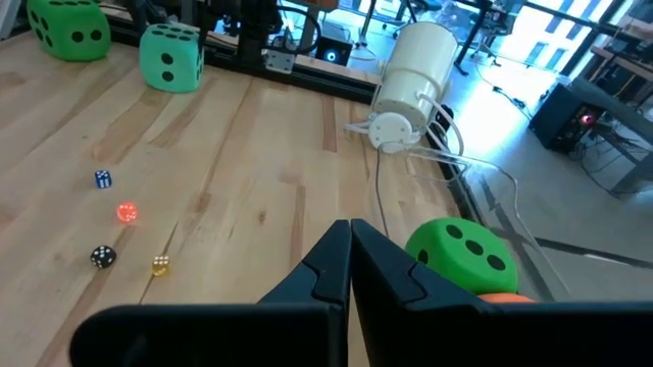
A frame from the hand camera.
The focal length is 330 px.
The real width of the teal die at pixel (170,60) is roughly 9 cm.
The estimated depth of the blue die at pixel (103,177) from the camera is 34 cm.
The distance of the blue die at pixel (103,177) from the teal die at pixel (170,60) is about 23 cm.
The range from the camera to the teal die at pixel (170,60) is 50 cm.
